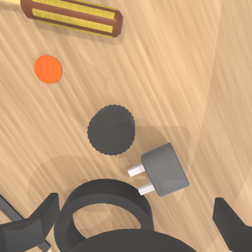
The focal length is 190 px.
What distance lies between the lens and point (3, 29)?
15.6 cm

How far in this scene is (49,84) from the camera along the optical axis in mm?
166

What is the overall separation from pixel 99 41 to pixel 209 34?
0.09 m

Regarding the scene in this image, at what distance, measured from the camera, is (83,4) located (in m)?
0.13

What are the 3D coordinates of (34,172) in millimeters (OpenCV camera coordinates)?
(-92, 47, 192)

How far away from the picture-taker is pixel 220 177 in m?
0.18

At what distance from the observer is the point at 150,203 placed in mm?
196

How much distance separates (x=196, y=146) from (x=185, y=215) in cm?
7.9

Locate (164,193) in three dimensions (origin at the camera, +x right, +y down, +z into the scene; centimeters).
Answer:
(3.4, 6.0, 16.5)

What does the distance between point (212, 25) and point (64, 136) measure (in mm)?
158

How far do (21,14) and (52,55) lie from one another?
0.04 metres

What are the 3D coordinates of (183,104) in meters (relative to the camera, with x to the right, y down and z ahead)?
(0.051, -0.019, 0.165)

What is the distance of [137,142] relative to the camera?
177mm

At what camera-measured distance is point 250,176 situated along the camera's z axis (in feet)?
0.59

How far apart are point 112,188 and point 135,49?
4.91 inches

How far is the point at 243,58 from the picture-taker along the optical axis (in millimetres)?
152

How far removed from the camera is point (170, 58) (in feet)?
0.51
